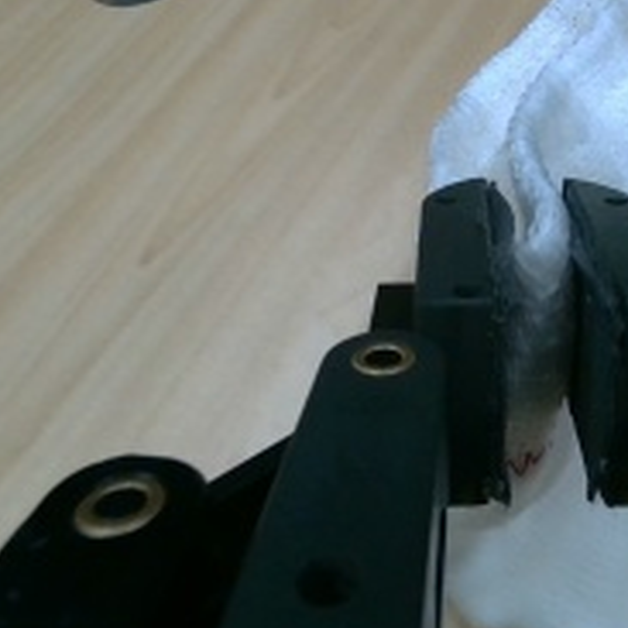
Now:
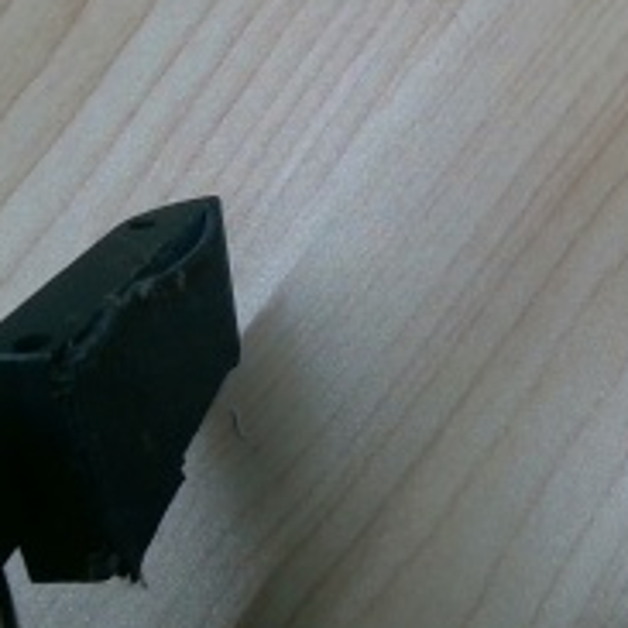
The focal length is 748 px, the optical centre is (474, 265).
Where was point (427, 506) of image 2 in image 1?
out of view
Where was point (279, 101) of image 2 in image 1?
out of view
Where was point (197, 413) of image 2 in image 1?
on the gripper
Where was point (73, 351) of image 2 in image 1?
on the gripper
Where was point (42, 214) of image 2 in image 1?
out of view
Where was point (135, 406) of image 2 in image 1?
on the gripper
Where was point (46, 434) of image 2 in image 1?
on the gripper
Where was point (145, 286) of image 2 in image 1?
on the gripper
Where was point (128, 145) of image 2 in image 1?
out of view
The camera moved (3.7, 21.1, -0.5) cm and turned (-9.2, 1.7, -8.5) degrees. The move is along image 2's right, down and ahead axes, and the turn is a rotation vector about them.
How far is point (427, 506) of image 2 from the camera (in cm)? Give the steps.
In image 1: out of view, so can't triangulate
Depth by eye ≈ 9.5 cm
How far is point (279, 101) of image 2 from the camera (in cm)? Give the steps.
In image 1: out of view, so can't triangulate
Depth by eye ≈ 12.0 cm
